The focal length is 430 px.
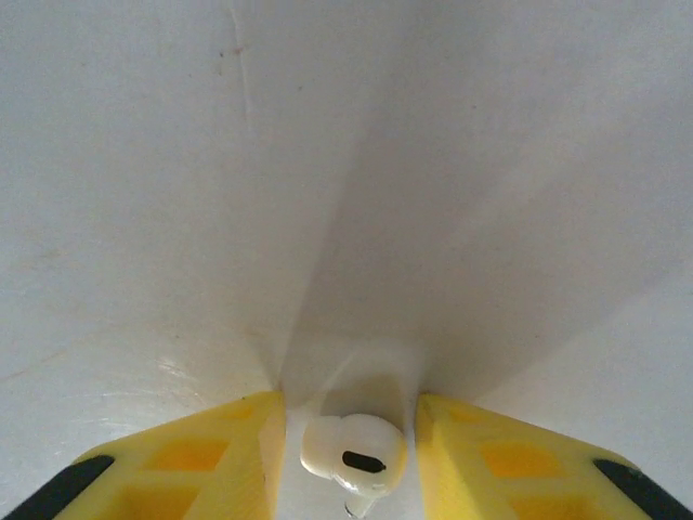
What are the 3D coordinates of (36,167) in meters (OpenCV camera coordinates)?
(-0.050, -0.015, 0.068)

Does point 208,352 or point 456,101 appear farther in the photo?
point 208,352

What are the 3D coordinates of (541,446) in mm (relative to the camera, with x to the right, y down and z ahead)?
(32, 30, 68)

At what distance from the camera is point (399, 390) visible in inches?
3.48

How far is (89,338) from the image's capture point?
0.280 ft

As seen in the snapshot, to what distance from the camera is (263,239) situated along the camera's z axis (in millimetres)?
73

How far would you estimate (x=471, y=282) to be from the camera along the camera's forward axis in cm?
7.5

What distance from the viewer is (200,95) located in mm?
62

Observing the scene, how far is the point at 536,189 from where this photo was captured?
6.6 centimetres

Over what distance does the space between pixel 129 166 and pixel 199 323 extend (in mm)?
32

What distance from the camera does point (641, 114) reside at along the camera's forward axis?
0.198ft

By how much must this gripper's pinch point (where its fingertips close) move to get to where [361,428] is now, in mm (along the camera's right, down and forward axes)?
(2, 1, -7)

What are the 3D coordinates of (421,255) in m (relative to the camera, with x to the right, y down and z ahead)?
(0.013, -0.001, 0.073)

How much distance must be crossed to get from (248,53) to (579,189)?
0.054m

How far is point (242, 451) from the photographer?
0.215 ft

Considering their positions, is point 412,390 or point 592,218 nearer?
point 592,218

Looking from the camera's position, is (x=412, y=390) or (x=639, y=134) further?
(x=412, y=390)

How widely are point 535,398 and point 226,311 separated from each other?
65 millimetres

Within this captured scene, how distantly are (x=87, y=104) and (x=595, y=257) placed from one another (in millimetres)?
85

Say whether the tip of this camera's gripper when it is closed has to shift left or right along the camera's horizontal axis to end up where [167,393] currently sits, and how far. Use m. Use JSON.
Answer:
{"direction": "left", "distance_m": 0.040}

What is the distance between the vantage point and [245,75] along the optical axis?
0.060 metres

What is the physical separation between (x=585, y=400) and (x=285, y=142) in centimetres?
7.9

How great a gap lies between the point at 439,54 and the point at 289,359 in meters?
0.060

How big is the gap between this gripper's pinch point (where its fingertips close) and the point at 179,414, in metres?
0.038
